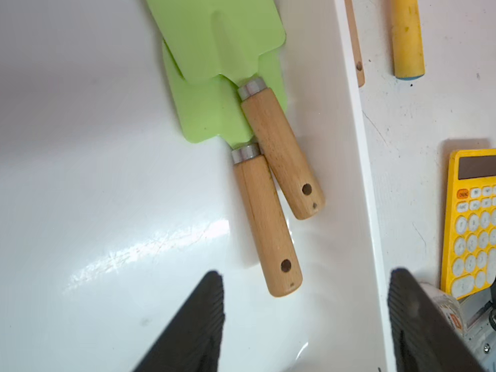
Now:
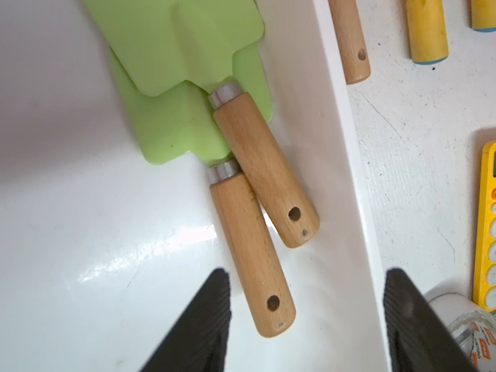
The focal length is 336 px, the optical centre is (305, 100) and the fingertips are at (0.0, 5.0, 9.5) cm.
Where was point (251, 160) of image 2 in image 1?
[273, 143]
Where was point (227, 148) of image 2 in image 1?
[251, 133]
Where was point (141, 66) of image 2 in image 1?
[187, 58]
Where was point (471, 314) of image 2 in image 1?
[440, 297]
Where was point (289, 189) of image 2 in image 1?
[303, 168]
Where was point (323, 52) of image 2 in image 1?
[341, 56]
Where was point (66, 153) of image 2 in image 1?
[119, 127]
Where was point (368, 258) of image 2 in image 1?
[370, 233]
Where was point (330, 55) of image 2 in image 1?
[347, 59]
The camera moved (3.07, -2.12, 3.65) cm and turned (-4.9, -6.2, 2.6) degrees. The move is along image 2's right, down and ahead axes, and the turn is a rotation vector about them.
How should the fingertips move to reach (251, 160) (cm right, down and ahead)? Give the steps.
Match in image 1: (273, 143)
Lens distortion: small
Corrected for the turn = (273, 143) rotated by (4.9, 6.2, -2.6) degrees = (311, 114)
Shift in x = 311 - 251 = 60 px
Pixels from centre = 311 - 305 = 6 px
Depth = (focal length · move right - pixels from centre · move ahead) / shift = (336 · 3.07 - 6 · 3.65) / 60 = (1031.52 - 21.9) / 60 = 1009.62 / 60 = 16.8 cm
Right of the camera ≈ -2.7 cm
Down from the camera ≈ 2.8 cm
Offset = (right, down, depth) - fingertips = (-2.7, 2.8, 16.8) - (0.0, 5.0, 9.5) = (-2.7, -2.2, 7.3) cm
Is that point where the fingertips would close? no
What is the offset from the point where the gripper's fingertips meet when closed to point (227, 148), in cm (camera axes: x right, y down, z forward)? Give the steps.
Match in image 1: (251, 133)
Lens distortion: small
Corrected for the turn = (251, 133) rotated by (4.9, 6.2, -2.6) degrees = (289, 105)
Shift in x = 289 - 227 = 62 px
Pixels from centre = 289 - 305 = -16 px
Depth = (focal length · move right - pixels from centre · move ahead) / shift = (336 · 3.07 - (-16) · 3.65) / 62 = (1031.52 - (-58.4)) / 62 = 1089.92 / 62 = 17.6 cm
Right of the camera ≈ -4.1 cm
Down from the camera ≈ 2.3 cm
Offset = (right, down, depth) - fingertips = (-4.1, 2.3, 17.6) - (0.0, 5.0, 9.5) = (-4.1, -2.7, 8.1) cm
Is that point where the fingertips would close? no
